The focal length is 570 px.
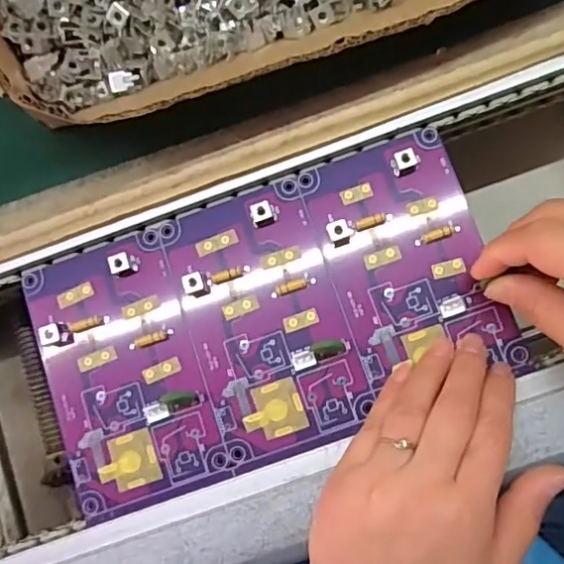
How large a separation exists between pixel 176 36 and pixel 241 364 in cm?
17.8

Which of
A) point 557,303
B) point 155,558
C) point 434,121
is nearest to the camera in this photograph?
point 557,303

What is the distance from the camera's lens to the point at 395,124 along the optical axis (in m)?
0.319

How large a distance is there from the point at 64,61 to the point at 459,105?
21.4 centimetres

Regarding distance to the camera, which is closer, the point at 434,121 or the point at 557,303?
the point at 557,303

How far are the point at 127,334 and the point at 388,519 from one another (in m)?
0.171

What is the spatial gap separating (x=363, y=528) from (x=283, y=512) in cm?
5.4

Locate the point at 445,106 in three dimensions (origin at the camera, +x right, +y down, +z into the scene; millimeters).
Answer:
(92, -98, 317)

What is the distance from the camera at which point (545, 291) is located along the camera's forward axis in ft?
0.860

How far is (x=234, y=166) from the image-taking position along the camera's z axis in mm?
319

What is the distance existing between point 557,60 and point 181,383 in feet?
0.901

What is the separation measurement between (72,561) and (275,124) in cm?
25.5

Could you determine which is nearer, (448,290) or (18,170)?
(448,290)

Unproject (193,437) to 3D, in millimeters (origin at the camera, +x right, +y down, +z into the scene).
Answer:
(-47, 84, 309)

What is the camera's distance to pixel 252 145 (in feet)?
1.034

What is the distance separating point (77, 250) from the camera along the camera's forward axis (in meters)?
0.338

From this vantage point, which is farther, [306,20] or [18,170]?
[18,170]

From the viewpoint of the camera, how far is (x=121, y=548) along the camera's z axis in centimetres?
29.5

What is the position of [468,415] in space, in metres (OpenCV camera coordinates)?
(0.086, 0.061, 0.258)

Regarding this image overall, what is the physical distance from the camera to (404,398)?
0.903 ft

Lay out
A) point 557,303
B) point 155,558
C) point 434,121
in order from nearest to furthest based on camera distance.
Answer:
point 557,303, point 155,558, point 434,121

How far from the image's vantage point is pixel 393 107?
0.315 meters

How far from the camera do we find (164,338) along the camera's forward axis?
0.321 m
